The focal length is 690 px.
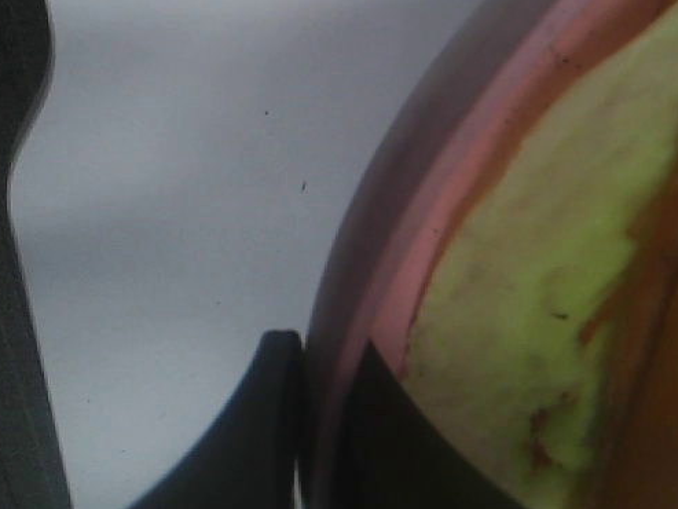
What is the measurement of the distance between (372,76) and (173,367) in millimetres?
150

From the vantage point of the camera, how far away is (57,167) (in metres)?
0.240

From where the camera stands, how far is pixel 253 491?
0.237 feet

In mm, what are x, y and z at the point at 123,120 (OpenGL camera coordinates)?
(-77, 48, -241)

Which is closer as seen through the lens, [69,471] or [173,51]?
[173,51]

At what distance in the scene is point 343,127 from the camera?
277mm

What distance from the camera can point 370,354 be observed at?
0.106 meters

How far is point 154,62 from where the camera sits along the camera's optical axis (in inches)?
9.25

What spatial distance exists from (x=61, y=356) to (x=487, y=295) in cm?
21.0

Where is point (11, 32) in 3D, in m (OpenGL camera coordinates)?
(-0.440, 0.299, -0.895)

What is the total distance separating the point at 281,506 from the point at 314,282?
9.30 inches

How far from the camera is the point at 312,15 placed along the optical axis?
0.249m

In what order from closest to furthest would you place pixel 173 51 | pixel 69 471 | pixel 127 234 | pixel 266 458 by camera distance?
pixel 266 458 < pixel 173 51 < pixel 127 234 < pixel 69 471

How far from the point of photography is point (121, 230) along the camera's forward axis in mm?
261

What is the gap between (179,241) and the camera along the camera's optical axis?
27.3 cm

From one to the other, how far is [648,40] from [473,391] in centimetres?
6.8

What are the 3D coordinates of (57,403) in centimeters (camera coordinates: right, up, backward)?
(-11.7, -6.2, -28.9)

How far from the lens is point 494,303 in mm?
126

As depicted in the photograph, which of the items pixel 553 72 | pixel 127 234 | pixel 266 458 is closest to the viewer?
pixel 266 458

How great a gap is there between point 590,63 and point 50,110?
0.185 metres

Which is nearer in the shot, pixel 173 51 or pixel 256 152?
pixel 173 51

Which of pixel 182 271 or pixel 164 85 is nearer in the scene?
pixel 164 85
